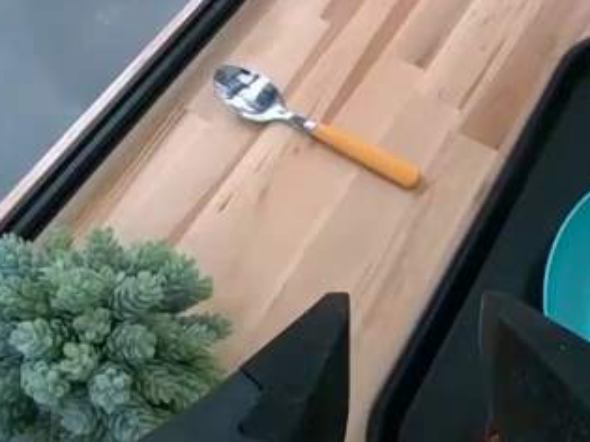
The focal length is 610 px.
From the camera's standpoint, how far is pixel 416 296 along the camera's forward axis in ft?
1.466

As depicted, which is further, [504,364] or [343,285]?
[343,285]

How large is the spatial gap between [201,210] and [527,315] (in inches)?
16.37

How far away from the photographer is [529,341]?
8.1 centimetres

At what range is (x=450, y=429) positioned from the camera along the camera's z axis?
0.402 m

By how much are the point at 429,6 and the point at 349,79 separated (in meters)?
0.117

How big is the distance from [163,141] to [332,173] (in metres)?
0.144

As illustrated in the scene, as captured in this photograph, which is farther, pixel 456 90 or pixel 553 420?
pixel 456 90

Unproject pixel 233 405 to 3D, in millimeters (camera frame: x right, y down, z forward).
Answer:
(-6, 20, 67)

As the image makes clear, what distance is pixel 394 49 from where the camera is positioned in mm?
547

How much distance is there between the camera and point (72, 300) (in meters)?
0.312

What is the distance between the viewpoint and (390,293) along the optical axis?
1.475 feet

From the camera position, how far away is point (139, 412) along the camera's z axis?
1.034ft

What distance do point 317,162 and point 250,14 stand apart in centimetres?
17.4

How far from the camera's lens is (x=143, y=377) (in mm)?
324

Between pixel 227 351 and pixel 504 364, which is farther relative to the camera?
pixel 227 351

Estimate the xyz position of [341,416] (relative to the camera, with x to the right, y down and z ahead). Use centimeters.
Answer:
(0.7, 3.0, 9.2)

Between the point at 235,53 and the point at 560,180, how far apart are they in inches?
12.08

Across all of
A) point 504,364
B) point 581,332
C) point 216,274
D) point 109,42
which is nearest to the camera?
point 504,364

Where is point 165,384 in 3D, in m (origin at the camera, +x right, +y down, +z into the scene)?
(-0.066, 0.086, 0.327)

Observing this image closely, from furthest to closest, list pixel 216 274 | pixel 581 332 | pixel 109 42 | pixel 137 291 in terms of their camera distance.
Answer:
pixel 109 42
pixel 216 274
pixel 581 332
pixel 137 291

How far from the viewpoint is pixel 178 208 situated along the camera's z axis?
1.622 feet

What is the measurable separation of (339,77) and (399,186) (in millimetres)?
120
